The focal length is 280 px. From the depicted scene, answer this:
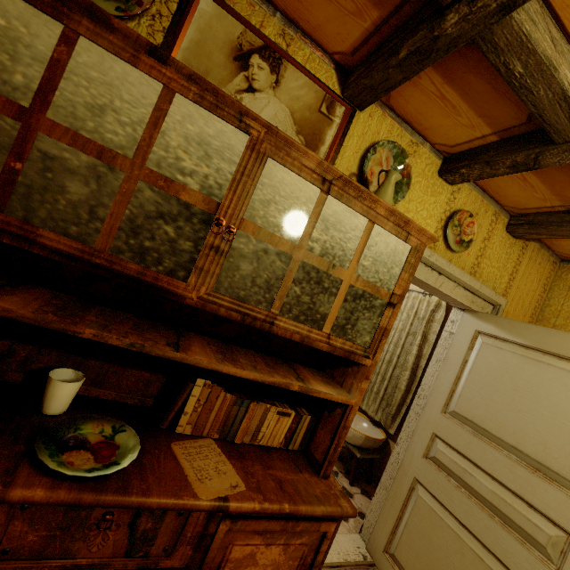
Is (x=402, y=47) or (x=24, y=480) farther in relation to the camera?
(x=402, y=47)

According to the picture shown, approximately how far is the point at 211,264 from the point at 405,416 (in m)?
3.30

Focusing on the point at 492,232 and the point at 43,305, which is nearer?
the point at 43,305

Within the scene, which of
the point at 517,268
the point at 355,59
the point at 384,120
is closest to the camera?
the point at 355,59

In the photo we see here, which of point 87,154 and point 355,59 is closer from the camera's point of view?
point 87,154

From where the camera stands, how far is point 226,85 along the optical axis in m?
1.33

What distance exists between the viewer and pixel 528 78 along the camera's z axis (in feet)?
3.59

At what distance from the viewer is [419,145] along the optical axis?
5.95 feet

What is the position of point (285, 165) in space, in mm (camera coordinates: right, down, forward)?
(2, -434, 1032)

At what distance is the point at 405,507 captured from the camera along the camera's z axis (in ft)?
7.09

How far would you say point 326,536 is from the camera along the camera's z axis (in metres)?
1.18

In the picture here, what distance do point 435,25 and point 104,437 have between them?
1.90 metres

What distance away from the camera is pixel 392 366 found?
11.8ft

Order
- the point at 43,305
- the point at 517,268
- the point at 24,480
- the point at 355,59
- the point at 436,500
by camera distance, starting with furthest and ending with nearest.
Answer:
1. the point at 517,268
2. the point at 436,500
3. the point at 355,59
4. the point at 43,305
5. the point at 24,480

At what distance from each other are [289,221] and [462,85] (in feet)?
3.71

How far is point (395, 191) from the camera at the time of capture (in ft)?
5.81

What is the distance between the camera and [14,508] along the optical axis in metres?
0.77

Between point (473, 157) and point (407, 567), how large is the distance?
2762 millimetres

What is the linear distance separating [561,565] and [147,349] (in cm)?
224

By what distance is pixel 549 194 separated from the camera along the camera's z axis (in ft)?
6.03

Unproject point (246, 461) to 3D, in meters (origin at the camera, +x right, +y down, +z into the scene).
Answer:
(-0.17, 0.76, 1.22)

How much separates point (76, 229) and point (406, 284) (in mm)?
1290

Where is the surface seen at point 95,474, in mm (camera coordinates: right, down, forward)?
(-552, 552, 832)
